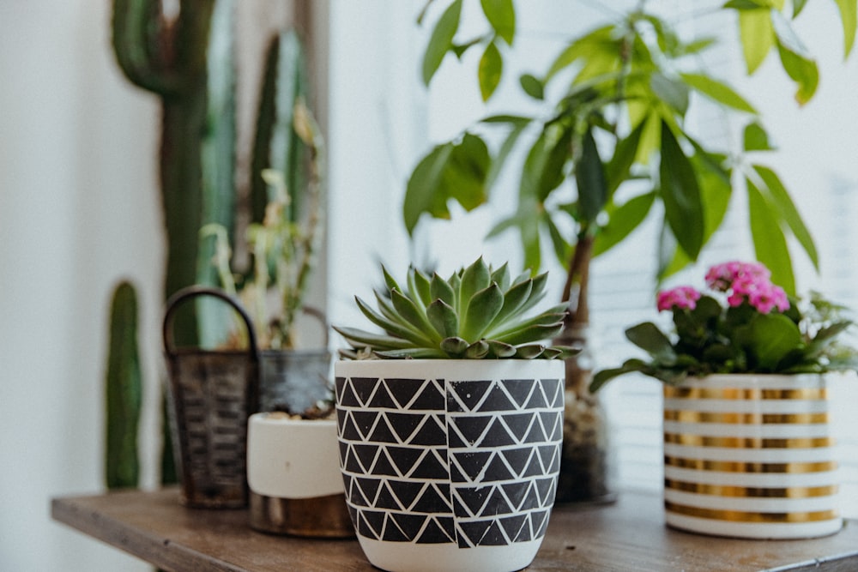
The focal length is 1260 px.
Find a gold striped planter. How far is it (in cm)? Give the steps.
Location: (750, 457)
Edges: (664, 421), (836, 491)
Apparent span = sqrt((836 - 664)**2 + (491 - 421)**2) = 186 px
Real span ~ 12.0 cm
Distance = focal length * real span / apparent span = 1260 * 12.0 / 186 = 81.3 cm
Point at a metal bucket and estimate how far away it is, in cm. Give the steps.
Location: (211, 412)
Edges: (204, 288), (216, 508)
Apparent span = sqrt((216 - 204)**2 + (508 - 288)**2) = 220 px
Real span ~ 16.7 cm
Distance = focal length * real span / apparent span = 1260 * 16.7 / 220 = 95.6 cm
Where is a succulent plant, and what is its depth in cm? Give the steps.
Location: (459, 318)
Edges: (334, 327), (565, 313)
Apparent span = sqrt((565 - 334)**2 + (327 - 313)**2) = 231 px
Real span ~ 13.4 cm
Distance = focal length * real span / apparent span = 1260 * 13.4 / 231 = 73.1 cm
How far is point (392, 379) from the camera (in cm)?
71.0
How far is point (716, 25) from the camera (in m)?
1.153
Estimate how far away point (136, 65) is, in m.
1.292
